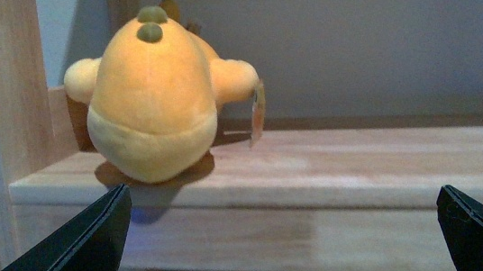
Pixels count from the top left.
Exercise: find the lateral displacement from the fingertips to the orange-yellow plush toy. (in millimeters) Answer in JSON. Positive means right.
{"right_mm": -73}
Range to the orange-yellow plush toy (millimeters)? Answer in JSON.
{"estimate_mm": 241}
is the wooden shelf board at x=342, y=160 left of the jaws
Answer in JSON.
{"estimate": false}
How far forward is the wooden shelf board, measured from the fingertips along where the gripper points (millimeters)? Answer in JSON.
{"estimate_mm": 179}
